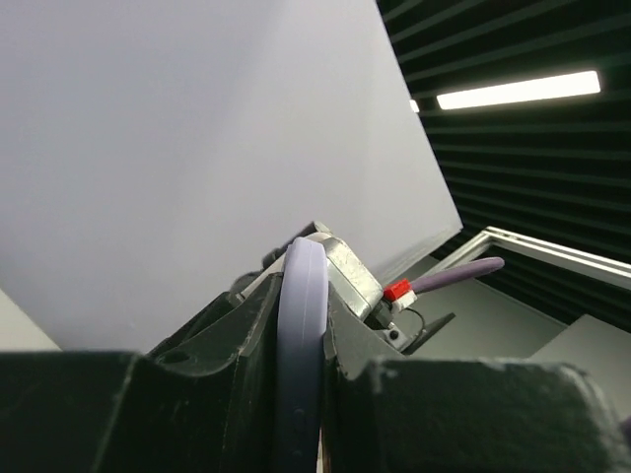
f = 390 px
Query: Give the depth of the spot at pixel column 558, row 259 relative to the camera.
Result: 30.5 in
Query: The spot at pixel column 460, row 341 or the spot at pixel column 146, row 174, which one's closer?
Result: the spot at pixel column 146, row 174
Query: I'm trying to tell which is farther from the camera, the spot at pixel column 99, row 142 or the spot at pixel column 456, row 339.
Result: the spot at pixel column 456, row 339
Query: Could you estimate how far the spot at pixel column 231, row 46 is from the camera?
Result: 30.1 in
